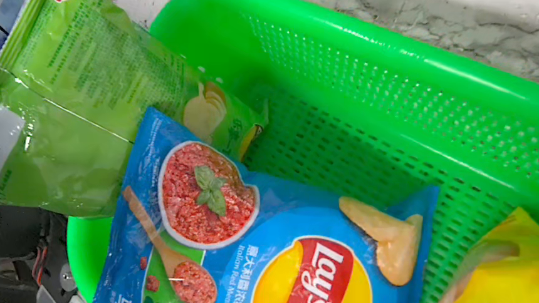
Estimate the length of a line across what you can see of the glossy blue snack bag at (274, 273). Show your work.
Physical span ≈ 18.3 cm
Edge pixels: (110, 243), (418, 301)
Apparent span = sqrt((418 - 110)^2 + (301 - 243)^2) = 313 px
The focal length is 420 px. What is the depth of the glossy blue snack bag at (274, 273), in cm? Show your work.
Distance from the camera = focal length * physical span / apparent span = 420 * 18.3 / 313 = 24.6 cm
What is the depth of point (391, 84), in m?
0.284
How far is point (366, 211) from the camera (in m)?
0.250
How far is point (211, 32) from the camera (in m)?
0.358
